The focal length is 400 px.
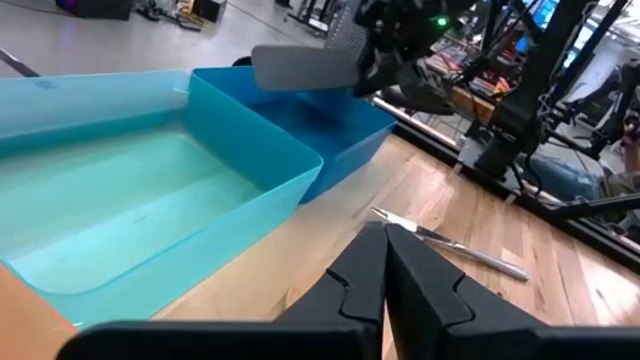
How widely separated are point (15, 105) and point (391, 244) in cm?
32.3

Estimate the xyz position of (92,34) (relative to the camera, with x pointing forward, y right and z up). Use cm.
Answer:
(241.2, -133.7, 85.7)

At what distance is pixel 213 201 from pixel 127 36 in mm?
2675

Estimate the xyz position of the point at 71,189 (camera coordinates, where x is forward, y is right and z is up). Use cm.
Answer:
(29.0, -17.4, -0.7)

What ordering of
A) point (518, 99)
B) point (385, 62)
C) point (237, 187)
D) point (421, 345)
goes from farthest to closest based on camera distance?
1. point (518, 99)
2. point (385, 62)
3. point (237, 187)
4. point (421, 345)

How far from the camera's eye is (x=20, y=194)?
26.9 cm

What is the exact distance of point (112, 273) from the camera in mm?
247

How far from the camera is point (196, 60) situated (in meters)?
2.671

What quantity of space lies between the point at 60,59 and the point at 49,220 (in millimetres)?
2230

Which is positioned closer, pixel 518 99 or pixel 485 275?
pixel 485 275

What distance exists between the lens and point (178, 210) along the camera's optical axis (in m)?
0.312

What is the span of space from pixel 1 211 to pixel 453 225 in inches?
16.29

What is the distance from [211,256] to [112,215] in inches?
3.21

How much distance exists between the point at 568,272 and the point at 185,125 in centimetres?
49.0

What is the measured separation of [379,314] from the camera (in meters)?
0.062

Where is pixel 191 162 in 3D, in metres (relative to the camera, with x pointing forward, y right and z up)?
(0.373, -0.118, 0.016)

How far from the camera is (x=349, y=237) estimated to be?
36.7 cm

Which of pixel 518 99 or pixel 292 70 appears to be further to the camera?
pixel 518 99

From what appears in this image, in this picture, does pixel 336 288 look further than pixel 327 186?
No

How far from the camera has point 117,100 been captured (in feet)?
1.214

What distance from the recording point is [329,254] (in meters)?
0.336

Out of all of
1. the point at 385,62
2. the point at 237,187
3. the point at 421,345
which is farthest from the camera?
the point at 385,62

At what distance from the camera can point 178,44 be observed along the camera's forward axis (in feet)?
9.118
